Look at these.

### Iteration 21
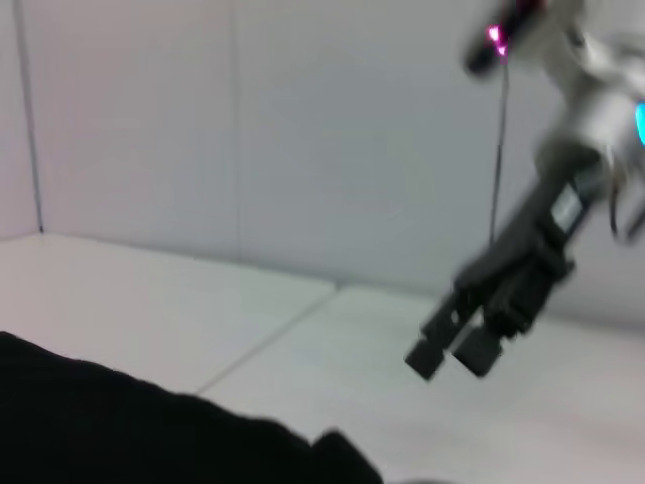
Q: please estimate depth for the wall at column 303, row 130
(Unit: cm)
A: 82.8
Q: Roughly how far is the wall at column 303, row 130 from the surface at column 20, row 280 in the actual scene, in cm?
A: 42.5

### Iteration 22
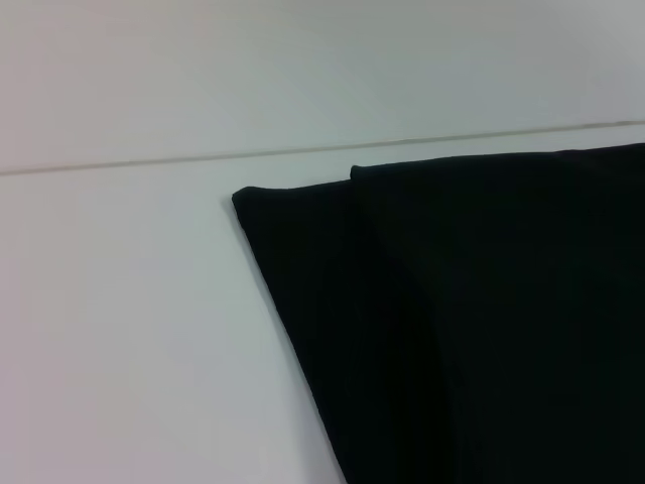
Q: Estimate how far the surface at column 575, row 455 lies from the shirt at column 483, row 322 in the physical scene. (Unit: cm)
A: 6.3
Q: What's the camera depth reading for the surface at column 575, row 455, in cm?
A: 23.8
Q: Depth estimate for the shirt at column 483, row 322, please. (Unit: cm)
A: 27.1

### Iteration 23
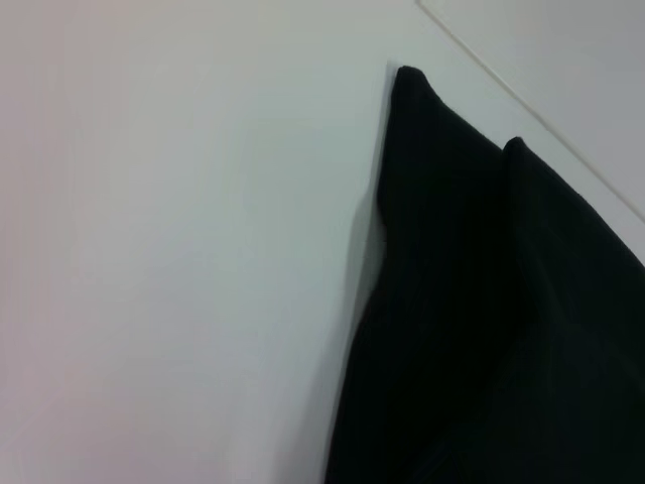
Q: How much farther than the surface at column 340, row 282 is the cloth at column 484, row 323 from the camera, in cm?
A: 3.6
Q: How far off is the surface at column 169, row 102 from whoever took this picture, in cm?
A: 20.0
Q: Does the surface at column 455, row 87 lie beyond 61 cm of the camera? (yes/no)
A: No.
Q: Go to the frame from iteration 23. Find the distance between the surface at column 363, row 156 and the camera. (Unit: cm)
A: 25.6
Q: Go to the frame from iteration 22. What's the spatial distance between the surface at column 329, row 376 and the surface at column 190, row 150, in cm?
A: 14.9
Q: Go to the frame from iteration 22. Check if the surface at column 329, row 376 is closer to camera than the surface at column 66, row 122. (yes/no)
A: Yes.
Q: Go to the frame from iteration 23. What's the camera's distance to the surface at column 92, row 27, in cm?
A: 18.9
